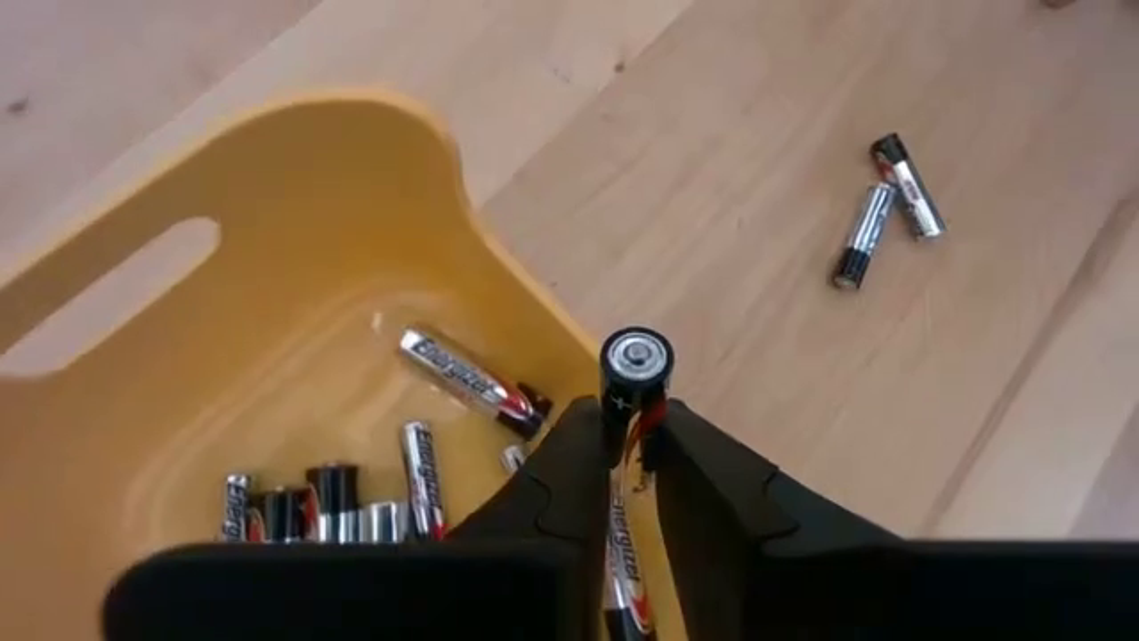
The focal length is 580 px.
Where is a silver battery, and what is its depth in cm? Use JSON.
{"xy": [381, 515], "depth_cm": 15.8}
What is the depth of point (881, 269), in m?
0.218
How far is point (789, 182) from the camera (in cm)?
21.8
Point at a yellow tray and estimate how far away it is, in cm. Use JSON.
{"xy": [203, 319], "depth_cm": 14.2}
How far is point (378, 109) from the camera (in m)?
0.118
